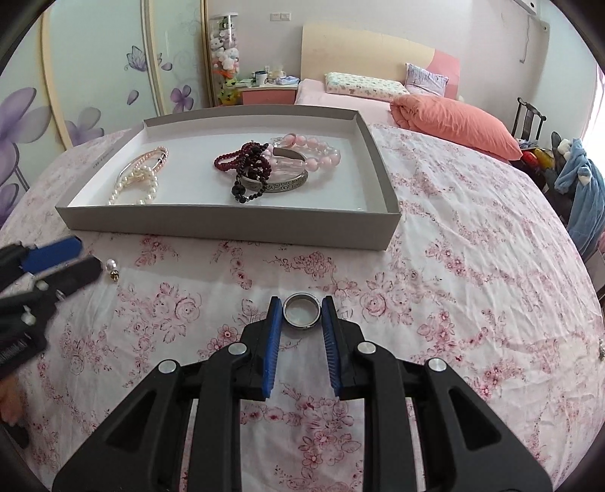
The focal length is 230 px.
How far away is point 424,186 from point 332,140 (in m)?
0.122

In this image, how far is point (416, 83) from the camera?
1481 millimetres

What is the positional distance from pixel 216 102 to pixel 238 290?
2377mm

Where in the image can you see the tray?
(226, 221)

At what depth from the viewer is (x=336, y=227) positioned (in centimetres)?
14.1

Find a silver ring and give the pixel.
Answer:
(301, 310)

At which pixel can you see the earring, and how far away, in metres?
[112, 268], 0.137 metres

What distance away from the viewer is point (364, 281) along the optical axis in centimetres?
14.3

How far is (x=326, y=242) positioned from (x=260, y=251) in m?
0.044

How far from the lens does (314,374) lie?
10.6cm

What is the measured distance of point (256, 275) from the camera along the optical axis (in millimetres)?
144

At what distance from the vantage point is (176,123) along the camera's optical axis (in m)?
0.276

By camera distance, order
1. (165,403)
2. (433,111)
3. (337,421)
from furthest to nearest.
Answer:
(433,111)
(337,421)
(165,403)

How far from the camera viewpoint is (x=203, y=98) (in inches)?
68.02

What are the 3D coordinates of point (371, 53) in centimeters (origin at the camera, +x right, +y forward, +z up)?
(59.7, 142.7, 165.1)

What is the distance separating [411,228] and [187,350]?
18.1 cm

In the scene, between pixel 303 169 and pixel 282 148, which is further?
pixel 282 148

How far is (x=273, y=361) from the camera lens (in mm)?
79

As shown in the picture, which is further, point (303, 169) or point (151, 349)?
point (303, 169)

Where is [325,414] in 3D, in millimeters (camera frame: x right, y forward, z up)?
(11, 92, -83)
